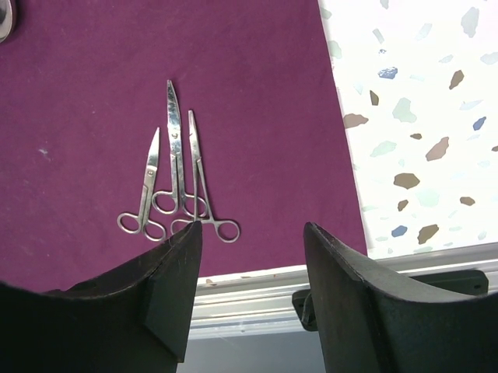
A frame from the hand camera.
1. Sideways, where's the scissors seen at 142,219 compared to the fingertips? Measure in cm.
Close to 11.6 centimeters to the left.
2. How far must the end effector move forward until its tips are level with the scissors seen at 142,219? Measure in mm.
Looks like 99 millimeters.
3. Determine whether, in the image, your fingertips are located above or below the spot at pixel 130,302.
The fingertips appear above the spot at pixel 130,302 in the image.
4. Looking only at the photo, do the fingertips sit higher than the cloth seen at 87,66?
No.
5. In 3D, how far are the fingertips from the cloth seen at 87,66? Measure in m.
Looks like 0.190 meters.
